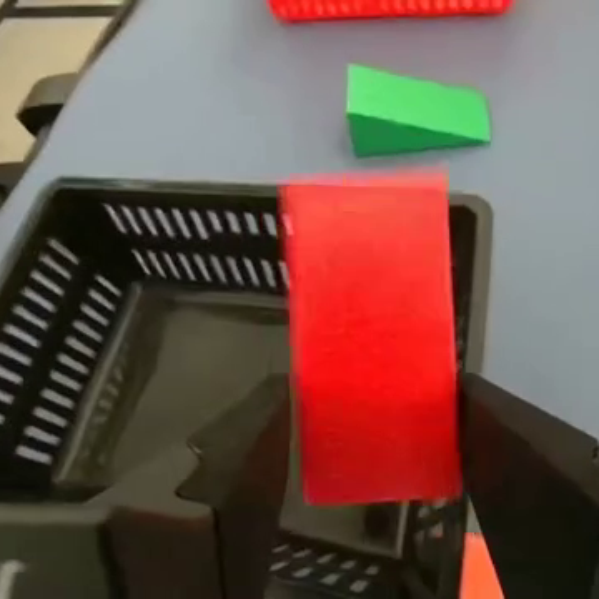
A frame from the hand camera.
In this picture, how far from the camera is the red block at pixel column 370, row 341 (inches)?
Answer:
roughly 3.9 inches
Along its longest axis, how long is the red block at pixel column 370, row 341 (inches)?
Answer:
roughly 2.4 inches
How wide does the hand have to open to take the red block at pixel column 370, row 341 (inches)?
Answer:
roughly 1.2 inches
